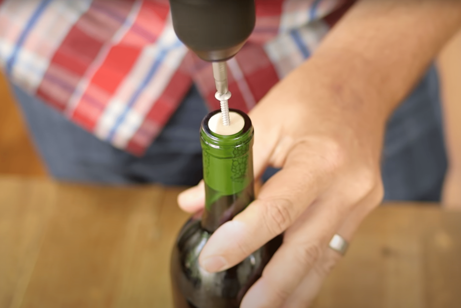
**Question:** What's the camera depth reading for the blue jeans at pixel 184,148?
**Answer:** 73.5 centimetres.

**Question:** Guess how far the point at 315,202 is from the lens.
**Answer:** Close to 52.4 centimetres.

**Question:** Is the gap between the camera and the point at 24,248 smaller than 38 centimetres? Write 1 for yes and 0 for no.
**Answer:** 0

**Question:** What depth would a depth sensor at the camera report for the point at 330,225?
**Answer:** Close to 52.0 centimetres.

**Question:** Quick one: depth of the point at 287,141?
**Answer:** About 54.1 centimetres.

